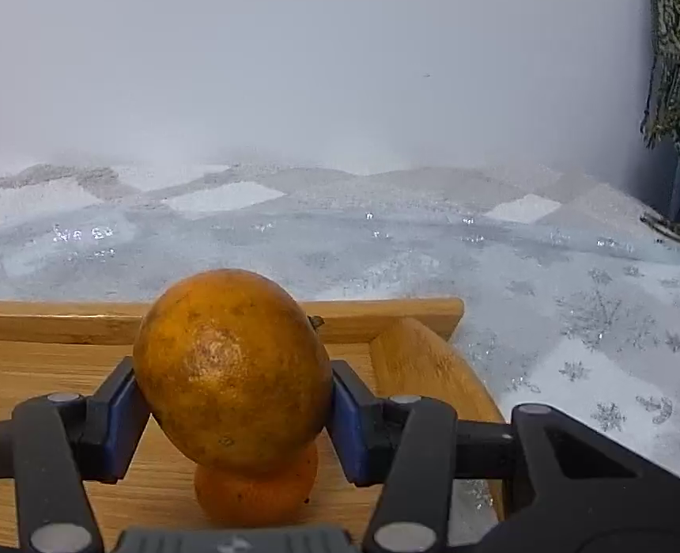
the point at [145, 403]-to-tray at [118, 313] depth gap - 0.13 m
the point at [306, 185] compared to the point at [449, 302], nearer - the point at [449, 302]
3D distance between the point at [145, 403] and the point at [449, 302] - 0.17 m
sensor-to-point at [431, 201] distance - 0.44 m
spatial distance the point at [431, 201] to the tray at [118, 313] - 0.26 m
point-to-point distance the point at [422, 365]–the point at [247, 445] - 0.13 m
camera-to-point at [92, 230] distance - 0.38 m
